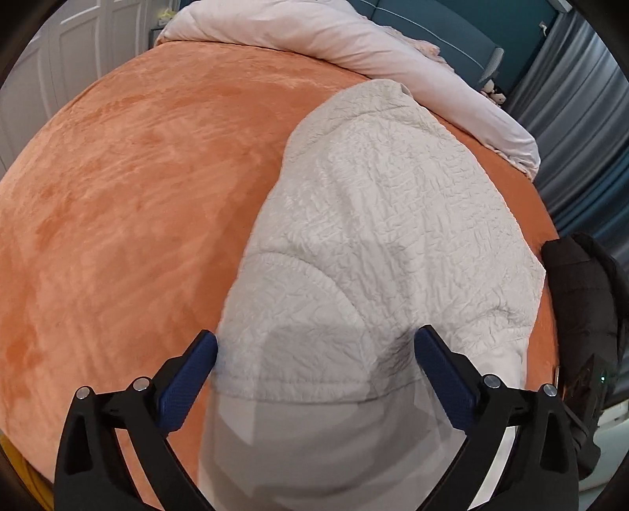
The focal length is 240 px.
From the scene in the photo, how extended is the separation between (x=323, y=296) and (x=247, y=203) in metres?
0.17

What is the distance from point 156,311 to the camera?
0.549 ft

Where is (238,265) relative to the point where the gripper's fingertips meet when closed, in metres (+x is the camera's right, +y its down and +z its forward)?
(-0.067, -0.034, 0.079)

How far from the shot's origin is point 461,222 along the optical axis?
0.13 meters

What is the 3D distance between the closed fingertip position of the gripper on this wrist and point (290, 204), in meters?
0.07

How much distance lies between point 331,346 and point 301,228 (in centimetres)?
6.1

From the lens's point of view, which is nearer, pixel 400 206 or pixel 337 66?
pixel 400 206

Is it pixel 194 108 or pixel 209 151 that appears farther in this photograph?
pixel 194 108

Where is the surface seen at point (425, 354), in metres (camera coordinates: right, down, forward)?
(0.049, 0.040, 0.094)

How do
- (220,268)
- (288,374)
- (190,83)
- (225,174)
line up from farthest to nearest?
(190,83)
(225,174)
(220,268)
(288,374)

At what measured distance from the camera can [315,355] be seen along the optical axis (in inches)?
3.99

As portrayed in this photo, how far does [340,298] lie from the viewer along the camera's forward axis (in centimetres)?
11.3

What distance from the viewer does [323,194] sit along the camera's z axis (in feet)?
0.43

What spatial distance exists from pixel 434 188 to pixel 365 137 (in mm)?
57

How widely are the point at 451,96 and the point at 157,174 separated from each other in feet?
2.82

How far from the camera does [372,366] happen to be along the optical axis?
10.3cm

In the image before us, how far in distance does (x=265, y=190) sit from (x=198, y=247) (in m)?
0.10

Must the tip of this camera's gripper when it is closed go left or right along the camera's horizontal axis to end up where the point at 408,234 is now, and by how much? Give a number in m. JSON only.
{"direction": "right", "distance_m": 0.050}

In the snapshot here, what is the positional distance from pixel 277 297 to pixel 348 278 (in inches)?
1.36

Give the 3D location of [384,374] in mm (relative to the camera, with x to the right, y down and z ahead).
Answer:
(33, 52, 103)

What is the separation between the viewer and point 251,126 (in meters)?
0.31

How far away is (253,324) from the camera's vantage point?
106 mm

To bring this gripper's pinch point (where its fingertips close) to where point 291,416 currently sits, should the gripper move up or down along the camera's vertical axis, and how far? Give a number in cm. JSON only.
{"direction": "down", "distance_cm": 3.3}

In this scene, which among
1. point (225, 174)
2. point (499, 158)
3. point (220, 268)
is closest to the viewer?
point (220, 268)

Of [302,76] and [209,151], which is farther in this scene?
[302,76]

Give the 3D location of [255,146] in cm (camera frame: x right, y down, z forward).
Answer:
(-7.8, -15.6, 29.0)

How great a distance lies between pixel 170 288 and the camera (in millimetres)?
180
